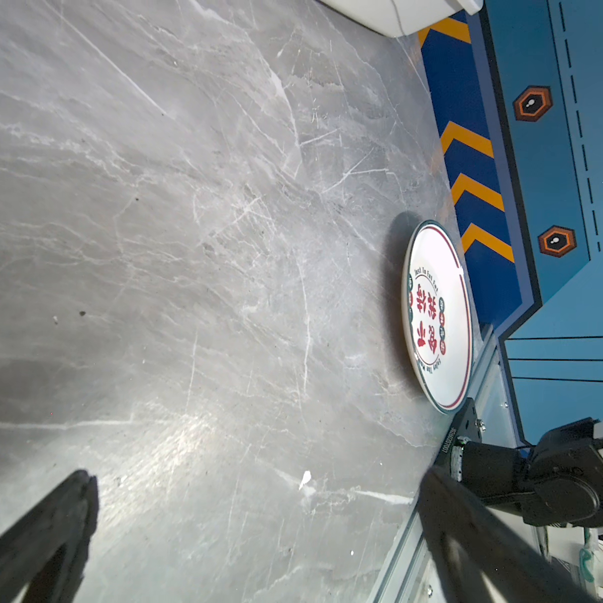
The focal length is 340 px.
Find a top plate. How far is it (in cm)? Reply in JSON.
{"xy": [436, 315], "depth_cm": 41.2}
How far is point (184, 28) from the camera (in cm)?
19.5
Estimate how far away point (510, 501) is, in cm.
33.5
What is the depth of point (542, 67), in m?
0.48
